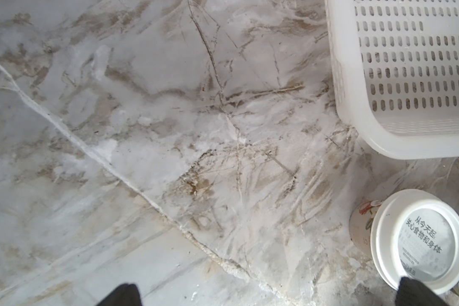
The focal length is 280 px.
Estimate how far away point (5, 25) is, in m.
0.235
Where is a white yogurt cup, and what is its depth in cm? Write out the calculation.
Pixel: (410, 229)
Opposite edges: (377, 270), (453, 208)
Span in pixels = √((453 − 377)² + (270 − 208)²) = 98 px
Real span ≈ 6.8 cm
Depth = focal length × real span / span in pixels = 280 × 6.8 / 98 = 19.4 cm
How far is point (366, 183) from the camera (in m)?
0.278
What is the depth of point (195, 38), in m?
0.262
